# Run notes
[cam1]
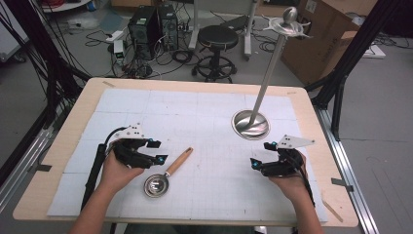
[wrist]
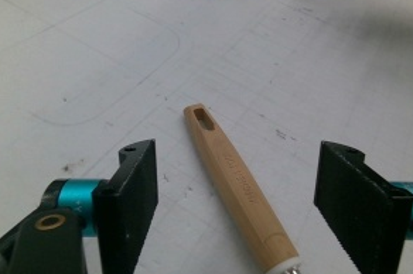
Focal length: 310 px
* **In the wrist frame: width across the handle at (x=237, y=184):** 0.023 meters
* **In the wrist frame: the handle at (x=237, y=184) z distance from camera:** 0.175 meters
